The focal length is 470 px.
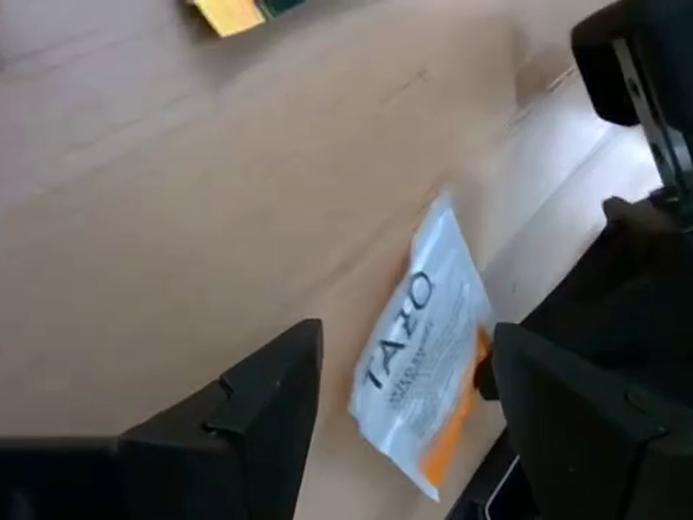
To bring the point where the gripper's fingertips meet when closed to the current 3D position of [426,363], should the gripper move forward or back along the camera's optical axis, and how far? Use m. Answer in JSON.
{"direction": "forward", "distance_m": 0.040}

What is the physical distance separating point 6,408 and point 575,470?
8.7cm

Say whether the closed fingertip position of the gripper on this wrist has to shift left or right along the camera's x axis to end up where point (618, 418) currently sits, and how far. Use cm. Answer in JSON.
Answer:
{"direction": "right", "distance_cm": 2.1}

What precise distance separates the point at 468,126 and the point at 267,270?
0.077m

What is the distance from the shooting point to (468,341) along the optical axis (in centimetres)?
16.3

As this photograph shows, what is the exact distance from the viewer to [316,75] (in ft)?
0.313

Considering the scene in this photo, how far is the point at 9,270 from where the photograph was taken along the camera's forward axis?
0.068 m

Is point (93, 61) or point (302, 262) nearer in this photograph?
point (93, 61)

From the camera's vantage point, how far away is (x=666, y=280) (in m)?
0.127

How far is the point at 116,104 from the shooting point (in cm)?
7.2

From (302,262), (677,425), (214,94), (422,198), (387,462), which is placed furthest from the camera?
(387,462)

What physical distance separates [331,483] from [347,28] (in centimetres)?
11.7

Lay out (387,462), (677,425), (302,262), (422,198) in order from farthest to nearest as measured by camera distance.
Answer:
(387,462) → (422,198) → (302,262) → (677,425)

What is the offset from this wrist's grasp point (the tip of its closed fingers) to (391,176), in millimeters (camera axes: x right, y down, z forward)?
(-5, -41, 10)

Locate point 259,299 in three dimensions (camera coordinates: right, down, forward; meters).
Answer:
(-0.018, 0.008, 0.099)

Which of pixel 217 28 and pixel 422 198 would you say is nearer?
pixel 217 28

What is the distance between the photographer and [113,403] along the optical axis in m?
0.083

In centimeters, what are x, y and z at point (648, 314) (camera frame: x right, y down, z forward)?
(9.0, 1.6, 13.3)

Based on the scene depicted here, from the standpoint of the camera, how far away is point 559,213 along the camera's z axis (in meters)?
0.200

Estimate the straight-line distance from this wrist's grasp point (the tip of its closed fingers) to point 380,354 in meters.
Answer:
0.026

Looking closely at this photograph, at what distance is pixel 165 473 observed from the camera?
0.128ft

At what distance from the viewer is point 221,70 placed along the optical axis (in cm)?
8.2

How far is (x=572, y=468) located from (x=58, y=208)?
87 mm

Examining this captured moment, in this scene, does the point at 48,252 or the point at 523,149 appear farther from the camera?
the point at 523,149

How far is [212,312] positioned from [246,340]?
11mm

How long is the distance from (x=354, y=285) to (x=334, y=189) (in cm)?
2.6

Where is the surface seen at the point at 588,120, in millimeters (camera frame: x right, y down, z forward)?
(106, -61, 199)
